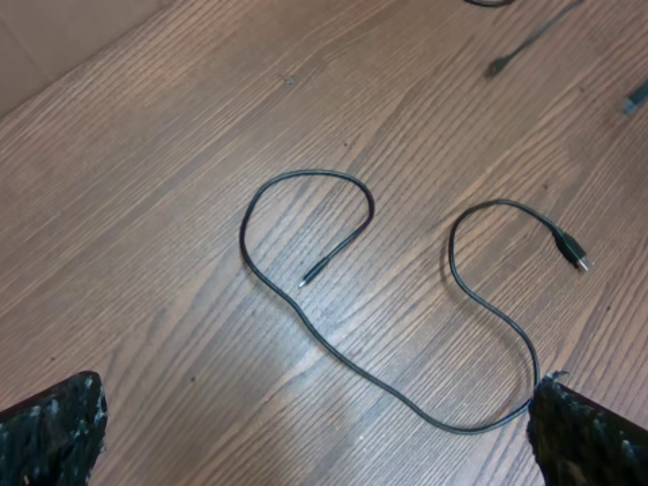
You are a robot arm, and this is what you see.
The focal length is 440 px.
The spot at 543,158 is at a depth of 18.5 inches.
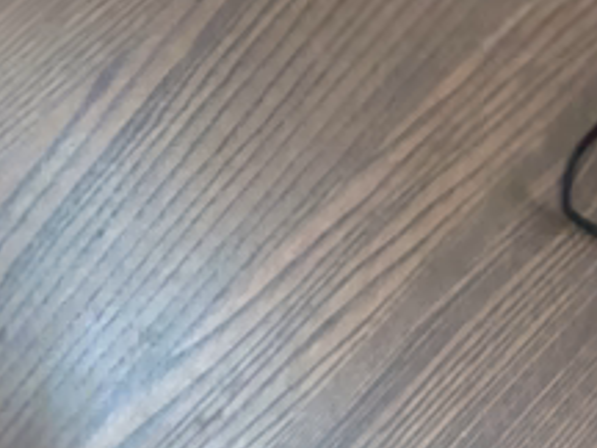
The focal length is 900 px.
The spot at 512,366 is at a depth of 17.4 inches.
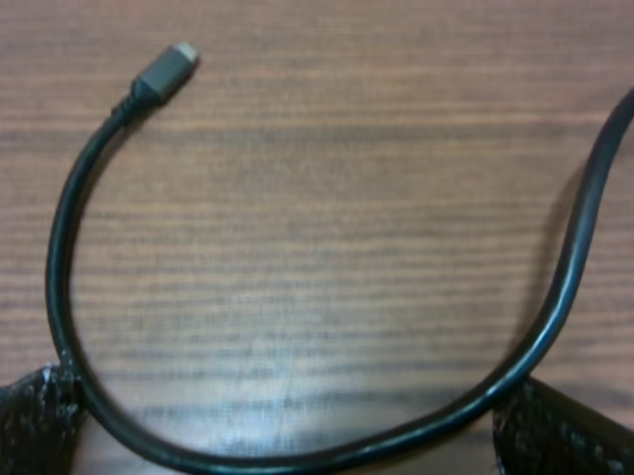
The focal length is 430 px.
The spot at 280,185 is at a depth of 5.1 inches.
